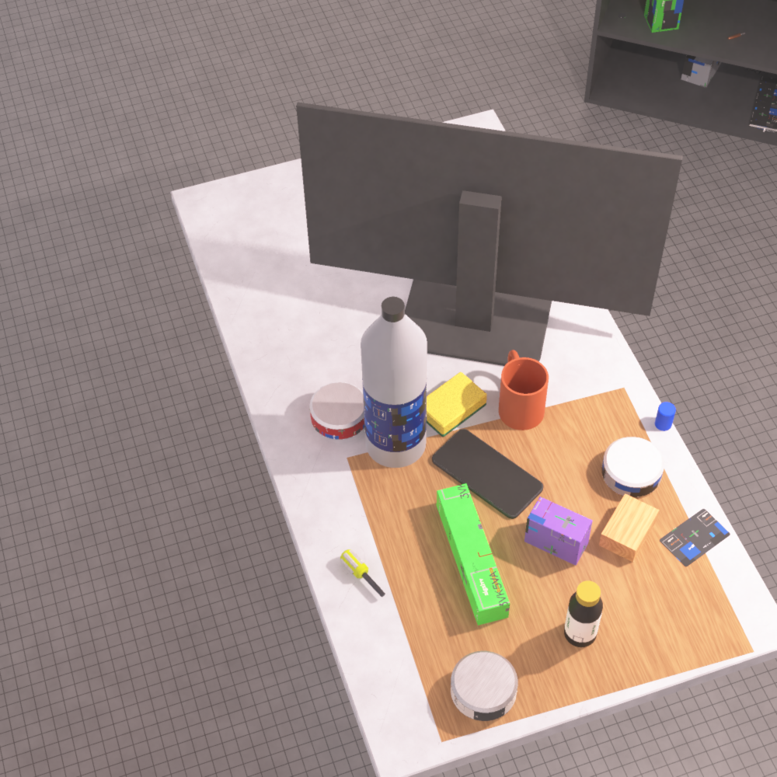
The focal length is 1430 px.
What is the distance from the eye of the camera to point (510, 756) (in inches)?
105.18

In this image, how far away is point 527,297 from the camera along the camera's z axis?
7.013 ft

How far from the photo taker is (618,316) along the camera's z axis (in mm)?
3297

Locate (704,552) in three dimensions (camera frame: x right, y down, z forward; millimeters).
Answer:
(433, 225, 1955)

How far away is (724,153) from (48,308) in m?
1.717

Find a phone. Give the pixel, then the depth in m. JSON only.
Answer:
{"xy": [488, 473], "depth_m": 2.029}

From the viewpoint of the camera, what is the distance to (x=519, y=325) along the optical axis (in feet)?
7.175

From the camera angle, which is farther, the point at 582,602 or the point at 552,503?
the point at 552,503

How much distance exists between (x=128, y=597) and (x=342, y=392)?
1010 millimetres

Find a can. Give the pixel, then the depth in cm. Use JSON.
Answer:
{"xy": [483, 685], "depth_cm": 180.7}

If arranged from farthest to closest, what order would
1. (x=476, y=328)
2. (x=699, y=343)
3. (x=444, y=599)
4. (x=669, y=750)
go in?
1. (x=699, y=343)
2. (x=669, y=750)
3. (x=476, y=328)
4. (x=444, y=599)

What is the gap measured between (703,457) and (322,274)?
116.3 cm

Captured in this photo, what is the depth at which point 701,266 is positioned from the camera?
11.099ft

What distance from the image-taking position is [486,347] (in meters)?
2.162

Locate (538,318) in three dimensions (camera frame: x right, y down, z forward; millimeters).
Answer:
(230, -108, 2194)

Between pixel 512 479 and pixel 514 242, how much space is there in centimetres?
33.9

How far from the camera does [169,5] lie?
3.986 metres

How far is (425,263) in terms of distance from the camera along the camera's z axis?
2126 millimetres

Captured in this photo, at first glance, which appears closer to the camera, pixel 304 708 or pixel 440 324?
pixel 440 324
